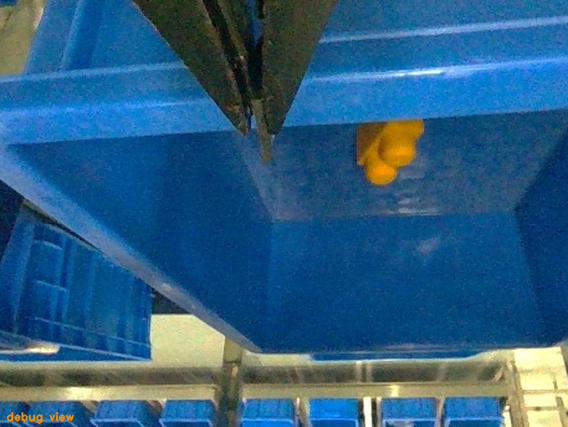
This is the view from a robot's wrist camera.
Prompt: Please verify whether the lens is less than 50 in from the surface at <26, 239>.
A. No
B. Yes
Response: B

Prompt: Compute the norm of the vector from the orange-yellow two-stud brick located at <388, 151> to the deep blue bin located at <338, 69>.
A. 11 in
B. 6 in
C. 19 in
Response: A

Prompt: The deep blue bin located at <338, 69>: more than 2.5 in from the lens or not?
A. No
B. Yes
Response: B

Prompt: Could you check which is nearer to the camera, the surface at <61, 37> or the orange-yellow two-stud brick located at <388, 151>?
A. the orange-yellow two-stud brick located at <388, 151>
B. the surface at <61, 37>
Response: B

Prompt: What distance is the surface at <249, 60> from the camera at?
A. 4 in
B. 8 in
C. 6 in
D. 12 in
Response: A

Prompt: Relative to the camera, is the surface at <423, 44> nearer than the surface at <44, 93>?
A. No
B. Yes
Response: B

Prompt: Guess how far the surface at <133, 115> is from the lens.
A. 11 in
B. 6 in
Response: B

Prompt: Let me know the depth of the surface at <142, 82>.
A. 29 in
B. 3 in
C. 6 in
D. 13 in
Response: C

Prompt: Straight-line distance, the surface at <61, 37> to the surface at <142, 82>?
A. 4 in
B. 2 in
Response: B

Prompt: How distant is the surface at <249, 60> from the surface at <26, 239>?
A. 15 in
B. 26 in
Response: B

